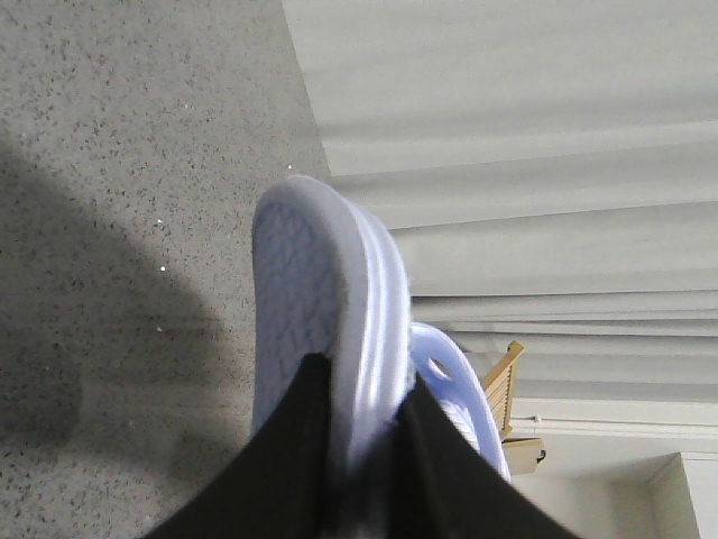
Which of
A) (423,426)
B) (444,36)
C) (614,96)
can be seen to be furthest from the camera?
(614,96)

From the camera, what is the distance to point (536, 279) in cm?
90.9

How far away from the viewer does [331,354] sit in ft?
0.360

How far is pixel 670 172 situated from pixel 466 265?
31.7 cm

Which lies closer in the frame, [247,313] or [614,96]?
[247,313]

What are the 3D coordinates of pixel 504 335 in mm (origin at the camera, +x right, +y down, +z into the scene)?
(283, 172, 1084)

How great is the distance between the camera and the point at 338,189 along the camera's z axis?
774 mm

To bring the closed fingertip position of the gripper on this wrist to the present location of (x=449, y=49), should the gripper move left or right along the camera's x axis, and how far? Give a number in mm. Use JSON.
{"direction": "right", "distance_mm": 93}

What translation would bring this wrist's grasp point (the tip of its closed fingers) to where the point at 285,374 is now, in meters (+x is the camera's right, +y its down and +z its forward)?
(-0.019, 0.001, 0.030)

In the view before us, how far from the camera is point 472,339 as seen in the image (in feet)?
3.646

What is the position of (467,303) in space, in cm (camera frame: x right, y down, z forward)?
(19.6, 10.3, 100.5)

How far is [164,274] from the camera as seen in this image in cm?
32.0

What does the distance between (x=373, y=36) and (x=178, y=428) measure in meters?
0.416

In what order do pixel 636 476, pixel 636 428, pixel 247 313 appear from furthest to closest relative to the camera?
pixel 636 476 > pixel 636 428 > pixel 247 313

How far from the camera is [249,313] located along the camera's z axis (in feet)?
1.462

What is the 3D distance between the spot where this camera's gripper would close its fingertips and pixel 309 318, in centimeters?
2.6

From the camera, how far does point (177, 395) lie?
0.333 meters

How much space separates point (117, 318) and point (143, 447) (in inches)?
2.91

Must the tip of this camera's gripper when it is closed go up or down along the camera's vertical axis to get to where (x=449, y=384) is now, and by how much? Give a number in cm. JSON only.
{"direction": "down", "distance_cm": 2.3}

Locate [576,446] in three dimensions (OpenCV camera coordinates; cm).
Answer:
(58.5, 53.8, 150.8)

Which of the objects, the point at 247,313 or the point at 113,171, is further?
the point at 247,313

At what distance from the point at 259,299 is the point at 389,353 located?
0.073 m

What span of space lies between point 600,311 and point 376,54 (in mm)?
632

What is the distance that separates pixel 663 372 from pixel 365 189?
30.56 inches

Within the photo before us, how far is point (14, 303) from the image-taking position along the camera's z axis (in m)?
0.214

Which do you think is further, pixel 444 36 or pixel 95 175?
pixel 444 36

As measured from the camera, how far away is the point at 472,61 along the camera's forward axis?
613 mm
